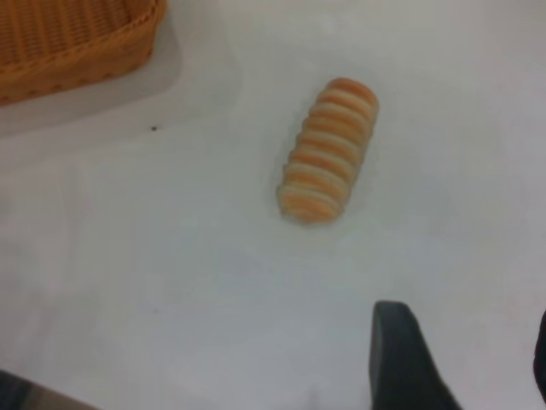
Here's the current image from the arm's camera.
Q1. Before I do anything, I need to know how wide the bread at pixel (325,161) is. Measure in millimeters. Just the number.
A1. 61

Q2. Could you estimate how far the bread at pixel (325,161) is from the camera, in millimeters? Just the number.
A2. 449

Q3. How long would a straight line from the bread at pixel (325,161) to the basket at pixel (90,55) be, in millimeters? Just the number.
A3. 214

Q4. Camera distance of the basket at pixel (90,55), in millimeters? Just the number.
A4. 429

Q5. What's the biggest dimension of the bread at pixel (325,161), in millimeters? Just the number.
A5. 141

